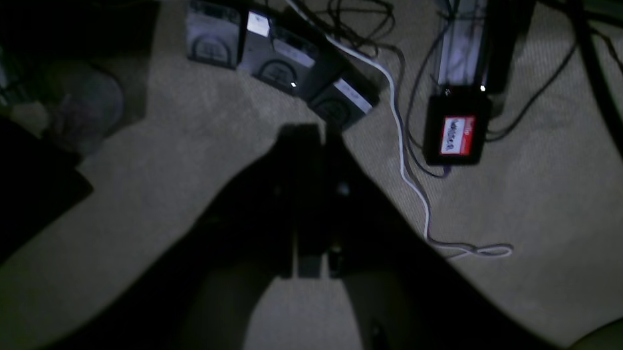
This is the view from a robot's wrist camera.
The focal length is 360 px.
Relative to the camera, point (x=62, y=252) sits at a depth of 40 in.
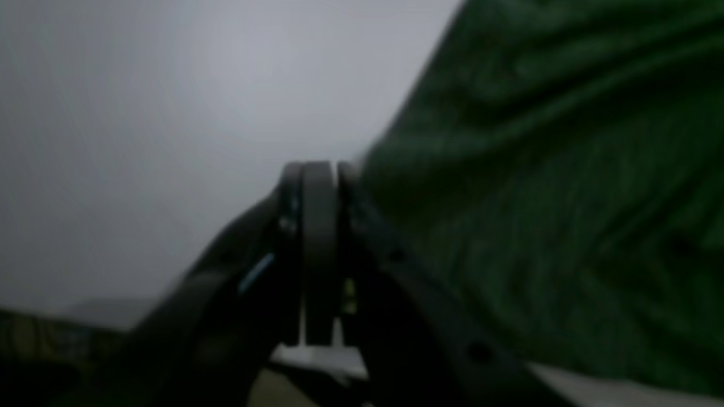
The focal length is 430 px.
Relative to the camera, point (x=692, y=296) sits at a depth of 7 in.
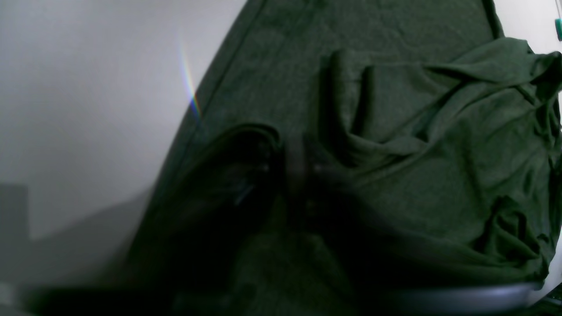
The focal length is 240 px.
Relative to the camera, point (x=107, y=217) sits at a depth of 4 in.
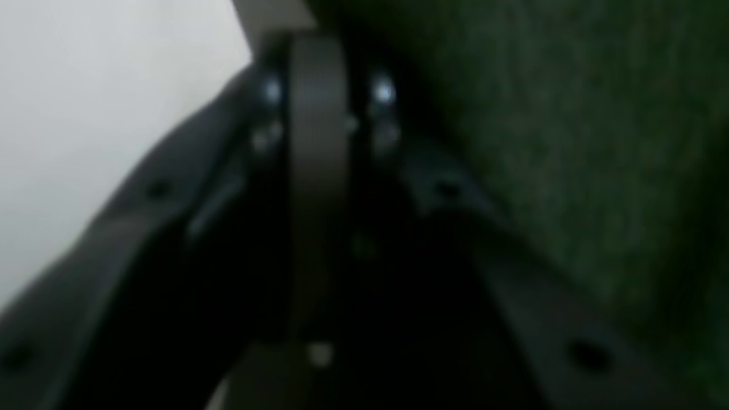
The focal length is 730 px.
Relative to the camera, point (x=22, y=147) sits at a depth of 4 in.
